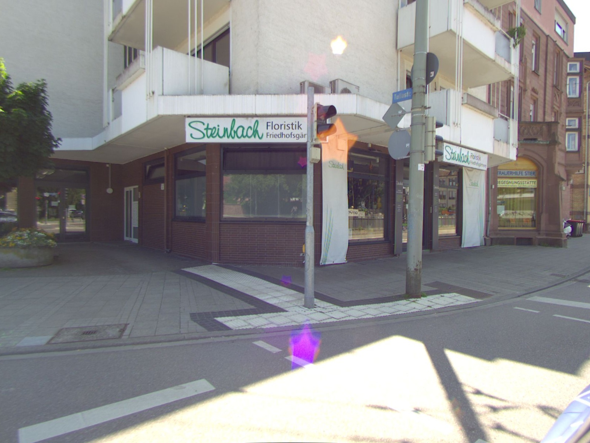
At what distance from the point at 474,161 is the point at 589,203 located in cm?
2529

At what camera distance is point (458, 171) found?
1466 centimetres

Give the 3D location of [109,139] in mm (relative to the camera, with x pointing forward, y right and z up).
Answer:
(10345, -5271, 2235)

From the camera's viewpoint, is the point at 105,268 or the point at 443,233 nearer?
the point at 105,268

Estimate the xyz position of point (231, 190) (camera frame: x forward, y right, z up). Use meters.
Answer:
(9.65, -1.69, 0.79)

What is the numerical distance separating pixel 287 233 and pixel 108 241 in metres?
8.77

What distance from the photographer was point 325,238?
30.6ft

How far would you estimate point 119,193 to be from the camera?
15420 mm

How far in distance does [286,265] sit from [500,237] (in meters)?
11.9

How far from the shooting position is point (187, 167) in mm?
16997

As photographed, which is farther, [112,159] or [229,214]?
[112,159]

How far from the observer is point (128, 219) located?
14746mm

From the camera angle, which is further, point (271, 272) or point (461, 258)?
point (461, 258)

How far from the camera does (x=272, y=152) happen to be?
1017 cm

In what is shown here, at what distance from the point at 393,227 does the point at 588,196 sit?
2688cm

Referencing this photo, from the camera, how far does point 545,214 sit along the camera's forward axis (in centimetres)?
1694

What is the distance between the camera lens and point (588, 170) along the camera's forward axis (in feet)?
95.4

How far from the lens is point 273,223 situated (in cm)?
944

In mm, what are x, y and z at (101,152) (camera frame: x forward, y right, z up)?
(12785, -6794, 2326)

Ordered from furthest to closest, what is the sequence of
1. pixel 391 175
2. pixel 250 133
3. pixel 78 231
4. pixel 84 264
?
pixel 78 231 > pixel 391 175 > pixel 84 264 > pixel 250 133

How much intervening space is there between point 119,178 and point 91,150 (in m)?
3.34

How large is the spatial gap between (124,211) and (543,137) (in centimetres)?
1901

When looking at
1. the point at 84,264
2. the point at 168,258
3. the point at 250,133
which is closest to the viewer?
the point at 250,133
